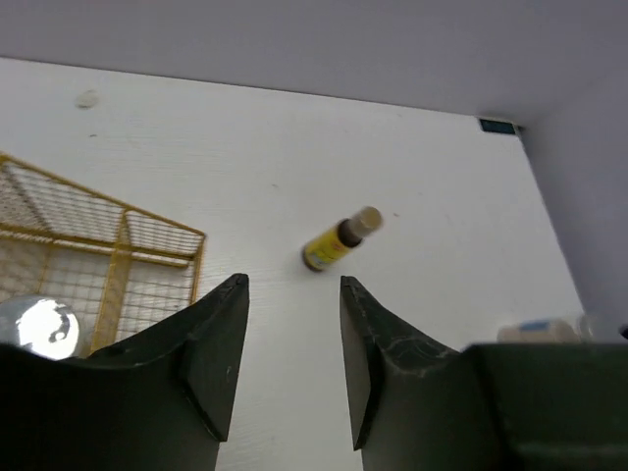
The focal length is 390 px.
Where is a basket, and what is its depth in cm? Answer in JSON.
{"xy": [79, 247], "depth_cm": 43.4}
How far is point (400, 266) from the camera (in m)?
0.594
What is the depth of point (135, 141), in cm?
49.8
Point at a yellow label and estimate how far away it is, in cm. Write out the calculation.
Pixel: (326, 249)
Endpoints: (318, 237), (333, 261)
Span in the image = √((333 - 318)² + (261 - 237)²) = 28 px
Actual span ≈ 3.7 cm
Distance = focal length · actual span / span in the image = 390 · 3.7 / 28 = 51.5 cm
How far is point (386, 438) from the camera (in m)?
0.073
